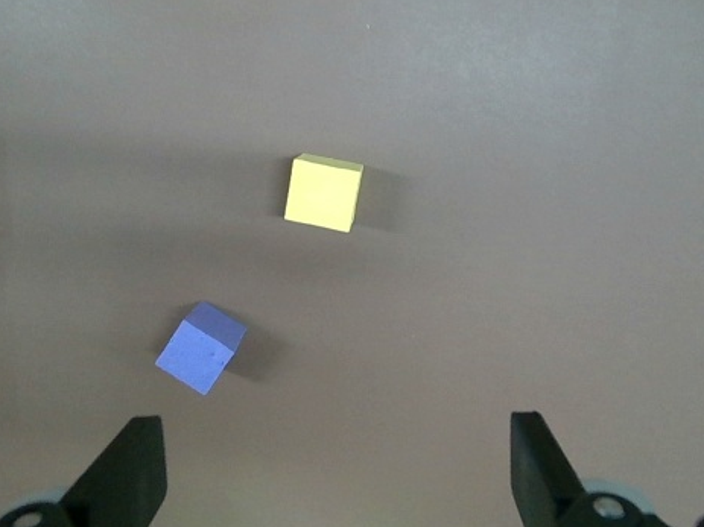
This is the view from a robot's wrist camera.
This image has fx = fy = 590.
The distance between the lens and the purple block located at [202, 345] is 58.3 cm.
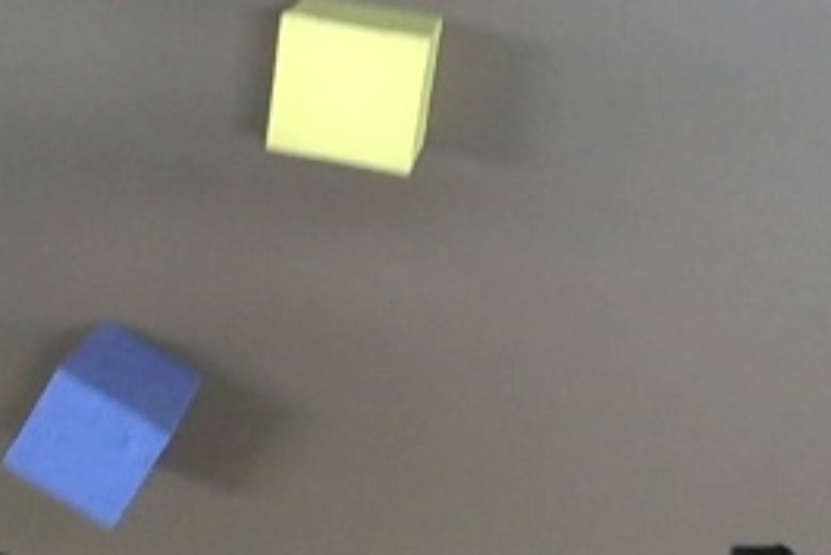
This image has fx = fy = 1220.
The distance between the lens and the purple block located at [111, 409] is 55.3 cm.
